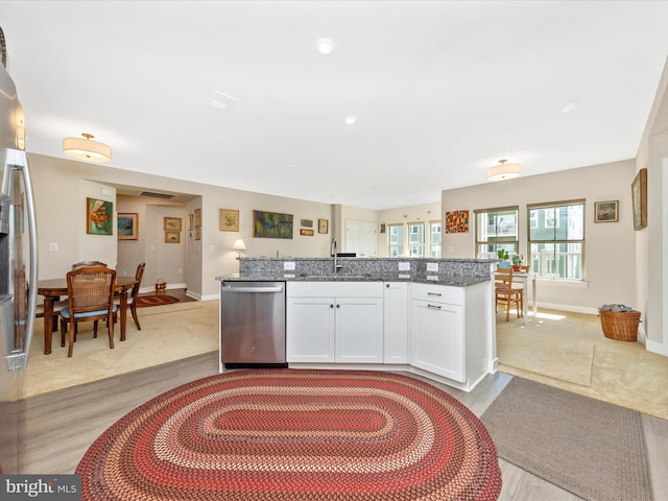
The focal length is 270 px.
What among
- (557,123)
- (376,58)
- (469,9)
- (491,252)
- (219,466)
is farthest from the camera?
(491,252)

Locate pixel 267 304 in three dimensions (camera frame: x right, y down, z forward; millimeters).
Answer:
(-610, 495, 2520)

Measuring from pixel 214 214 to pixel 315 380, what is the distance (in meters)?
5.15

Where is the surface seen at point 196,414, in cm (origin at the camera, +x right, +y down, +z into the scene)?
(-91, 109, 181)

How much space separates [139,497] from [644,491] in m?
2.31

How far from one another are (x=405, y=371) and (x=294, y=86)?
278 centimetres

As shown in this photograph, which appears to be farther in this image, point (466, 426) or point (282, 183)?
point (282, 183)

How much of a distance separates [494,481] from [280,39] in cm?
288

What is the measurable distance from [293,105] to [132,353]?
3137 mm

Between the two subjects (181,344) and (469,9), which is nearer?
(469,9)

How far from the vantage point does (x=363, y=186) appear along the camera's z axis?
6434 millimetres

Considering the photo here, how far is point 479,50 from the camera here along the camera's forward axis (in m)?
2.01

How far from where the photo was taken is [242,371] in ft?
8.24

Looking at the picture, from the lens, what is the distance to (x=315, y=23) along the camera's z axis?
177 centimetres

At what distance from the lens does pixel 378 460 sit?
1417 millimetres

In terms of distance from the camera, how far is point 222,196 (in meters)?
6.44

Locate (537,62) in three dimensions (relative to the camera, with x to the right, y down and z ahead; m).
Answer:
(1.58, -1.47, 2.13)

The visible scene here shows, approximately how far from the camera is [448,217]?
6883 millimetres

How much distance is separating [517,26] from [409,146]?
2.15 m

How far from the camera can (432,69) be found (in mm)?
2227

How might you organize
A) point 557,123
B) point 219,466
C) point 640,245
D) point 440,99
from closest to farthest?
point 219,466
point 440,99
point 557,123
point 640,245

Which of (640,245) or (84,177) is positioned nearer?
(640,245)

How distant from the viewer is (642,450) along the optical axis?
1.54 meters
